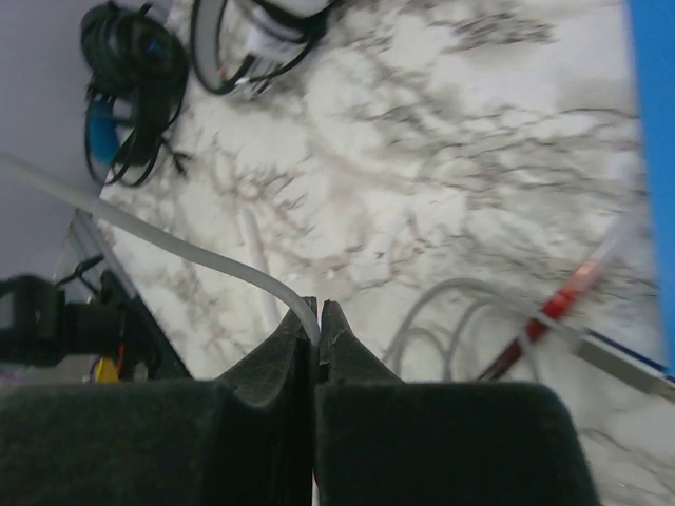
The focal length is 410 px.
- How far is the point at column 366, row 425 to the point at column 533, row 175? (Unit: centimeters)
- Straight line: 24.2cm.
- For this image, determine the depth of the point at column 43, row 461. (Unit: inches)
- Its depth is about 1.1in.
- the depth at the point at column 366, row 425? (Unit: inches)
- That's 1.2in.
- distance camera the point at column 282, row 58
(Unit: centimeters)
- Maybe 36.5cm.
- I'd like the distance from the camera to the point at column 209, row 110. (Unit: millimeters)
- That's 476mm.
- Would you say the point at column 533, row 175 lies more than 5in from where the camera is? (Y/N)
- Y.
